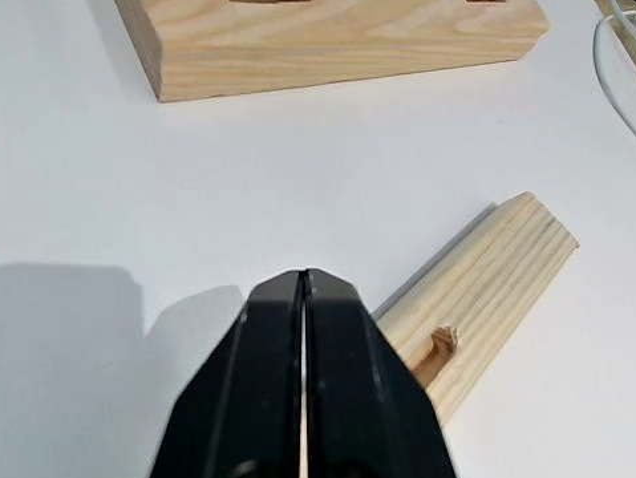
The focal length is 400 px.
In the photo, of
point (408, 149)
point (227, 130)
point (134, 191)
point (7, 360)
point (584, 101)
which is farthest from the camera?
point (584, 101)

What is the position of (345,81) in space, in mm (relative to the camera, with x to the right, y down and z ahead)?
(13, -75, 196)

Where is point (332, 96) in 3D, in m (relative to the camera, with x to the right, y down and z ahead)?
(0.007, -0.066, 0.189)

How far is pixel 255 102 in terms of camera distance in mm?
168

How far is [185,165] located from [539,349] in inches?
6.82

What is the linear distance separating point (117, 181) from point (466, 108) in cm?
18.5

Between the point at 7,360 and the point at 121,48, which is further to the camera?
the point at 121,48

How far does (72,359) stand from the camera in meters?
0.108

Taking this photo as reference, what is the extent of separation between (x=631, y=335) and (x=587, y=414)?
6.4 cm

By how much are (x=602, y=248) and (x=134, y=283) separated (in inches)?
9.74

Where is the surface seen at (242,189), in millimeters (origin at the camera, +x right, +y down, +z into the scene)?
(-29, -19, 151)

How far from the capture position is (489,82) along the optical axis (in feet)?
0.816

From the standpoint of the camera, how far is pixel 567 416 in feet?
0.589

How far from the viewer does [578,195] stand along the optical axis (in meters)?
0.246

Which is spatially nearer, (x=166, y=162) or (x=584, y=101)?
(x=166, y=162)

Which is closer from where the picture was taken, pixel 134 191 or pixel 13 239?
pixel 13 239

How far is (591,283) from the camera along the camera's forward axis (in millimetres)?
221

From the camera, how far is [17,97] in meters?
0.128

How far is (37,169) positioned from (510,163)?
22.1 centimetres

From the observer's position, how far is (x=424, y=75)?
0.224m

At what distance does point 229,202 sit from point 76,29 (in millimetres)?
83

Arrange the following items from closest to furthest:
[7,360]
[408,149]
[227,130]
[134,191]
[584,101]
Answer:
[7,360] < [134,191] < [227,130] < [408,149] < [584,101]

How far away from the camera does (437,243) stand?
0.602ft
